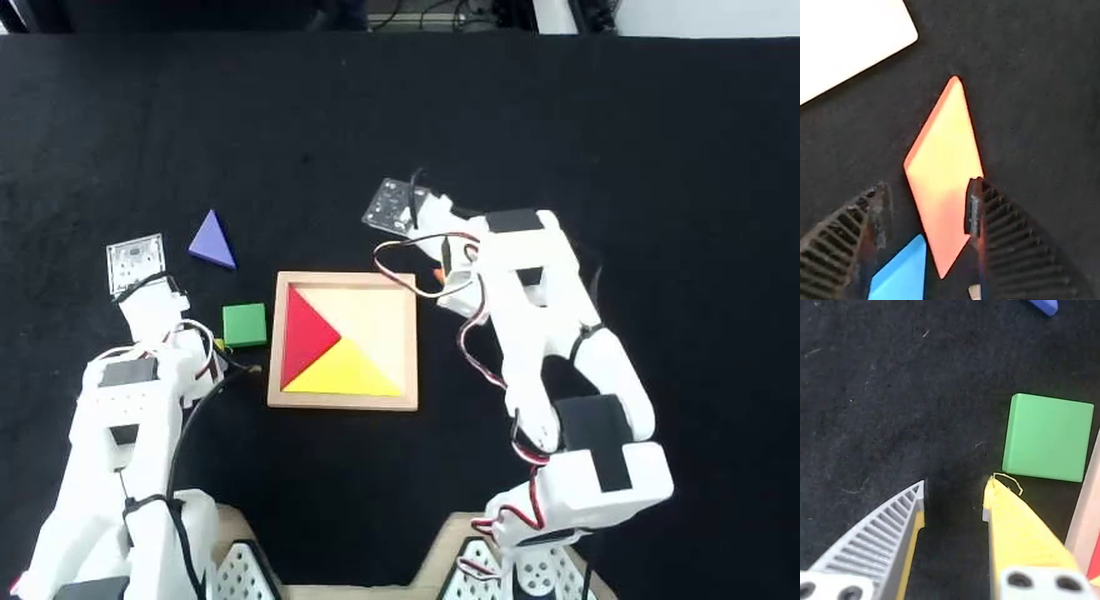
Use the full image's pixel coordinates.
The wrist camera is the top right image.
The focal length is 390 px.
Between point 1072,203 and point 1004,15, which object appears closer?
point 1004,15

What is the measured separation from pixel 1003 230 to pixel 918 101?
55 millimetres

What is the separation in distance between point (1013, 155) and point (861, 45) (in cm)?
6.9

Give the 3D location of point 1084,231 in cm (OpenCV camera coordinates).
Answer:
(5.7, 3.5, 17.4)

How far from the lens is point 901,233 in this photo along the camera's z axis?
0.15 metres

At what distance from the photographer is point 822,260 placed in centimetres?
9.2

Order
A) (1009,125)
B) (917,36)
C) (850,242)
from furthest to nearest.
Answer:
(1009,125) → (917,36) → (850,242)

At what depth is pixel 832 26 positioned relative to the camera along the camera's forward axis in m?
0.12

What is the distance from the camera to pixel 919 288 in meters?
0.15

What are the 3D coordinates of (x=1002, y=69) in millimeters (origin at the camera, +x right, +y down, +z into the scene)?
(18, -28, 138)

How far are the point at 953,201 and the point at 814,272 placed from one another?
0.07 metres

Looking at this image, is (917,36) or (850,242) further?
(917,36)

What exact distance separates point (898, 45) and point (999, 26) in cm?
3.5

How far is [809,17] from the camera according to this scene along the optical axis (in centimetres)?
11.7

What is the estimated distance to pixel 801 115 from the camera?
127 millimetres

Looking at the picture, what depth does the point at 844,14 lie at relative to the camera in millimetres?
118

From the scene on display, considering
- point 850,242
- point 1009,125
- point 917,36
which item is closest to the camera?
point 850,242

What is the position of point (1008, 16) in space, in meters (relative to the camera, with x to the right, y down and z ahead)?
(0.019, -0.044, 0.132)

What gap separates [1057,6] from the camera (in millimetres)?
135

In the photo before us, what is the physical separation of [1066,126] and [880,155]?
0.07 m

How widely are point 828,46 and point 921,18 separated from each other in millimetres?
31

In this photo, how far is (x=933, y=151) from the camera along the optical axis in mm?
135

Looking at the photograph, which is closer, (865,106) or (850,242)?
(850,242)
